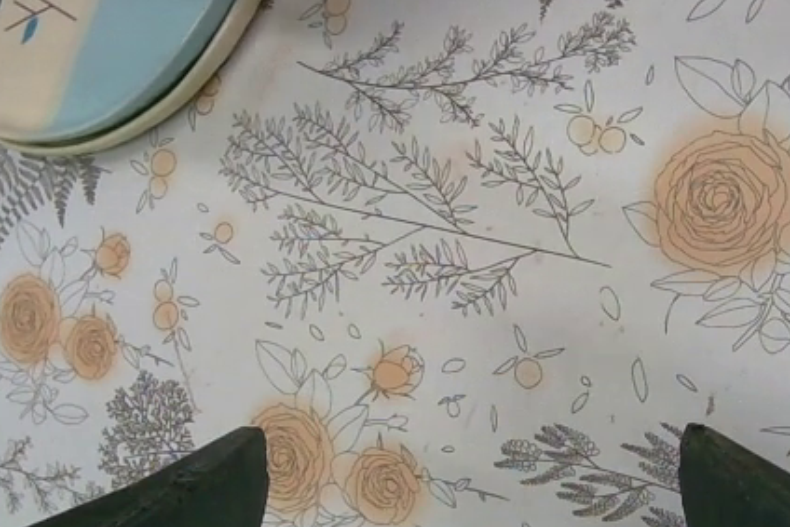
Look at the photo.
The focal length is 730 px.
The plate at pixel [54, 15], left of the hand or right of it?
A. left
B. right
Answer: A. left
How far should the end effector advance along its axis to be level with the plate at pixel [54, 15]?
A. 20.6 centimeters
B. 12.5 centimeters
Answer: A. 20.6 centimeters
